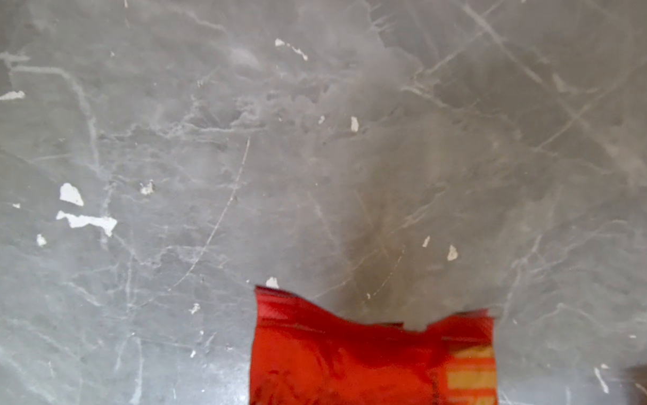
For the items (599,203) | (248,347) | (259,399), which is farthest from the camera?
(248,347)

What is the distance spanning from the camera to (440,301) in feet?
0.401

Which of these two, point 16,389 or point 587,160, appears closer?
point 587,160

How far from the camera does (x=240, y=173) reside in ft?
0.442

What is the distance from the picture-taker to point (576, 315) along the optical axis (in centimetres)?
11.4

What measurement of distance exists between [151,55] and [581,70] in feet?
0.479

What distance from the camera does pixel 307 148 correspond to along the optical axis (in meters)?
0.130

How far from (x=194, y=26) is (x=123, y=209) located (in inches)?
2.63

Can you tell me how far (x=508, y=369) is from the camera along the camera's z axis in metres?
0.118

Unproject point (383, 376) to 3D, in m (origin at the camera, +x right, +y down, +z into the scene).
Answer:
(0.013, 0.034, 0.071)

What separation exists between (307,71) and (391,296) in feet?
0.258

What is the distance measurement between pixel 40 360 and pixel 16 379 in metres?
0.014

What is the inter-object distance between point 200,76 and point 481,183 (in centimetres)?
10.4

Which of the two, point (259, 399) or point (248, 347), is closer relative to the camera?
point (259, 399)

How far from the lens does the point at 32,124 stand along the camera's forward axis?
149mm

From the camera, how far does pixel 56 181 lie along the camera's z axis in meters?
0.148

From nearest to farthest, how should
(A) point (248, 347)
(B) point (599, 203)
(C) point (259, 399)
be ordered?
1. (C) point (259, 399)
2. (B) point (599, 203)
3. (A) point (248, 347)

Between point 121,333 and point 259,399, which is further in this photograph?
point 121,333

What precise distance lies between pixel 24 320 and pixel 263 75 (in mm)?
132

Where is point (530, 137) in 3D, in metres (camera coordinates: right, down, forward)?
(0.069, -0.020, 0.116)

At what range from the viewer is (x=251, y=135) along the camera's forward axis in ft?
0.439

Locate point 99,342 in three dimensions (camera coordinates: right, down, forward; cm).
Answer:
(-8.8, 5.2, 14.7)

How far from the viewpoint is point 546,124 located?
11.6 cm
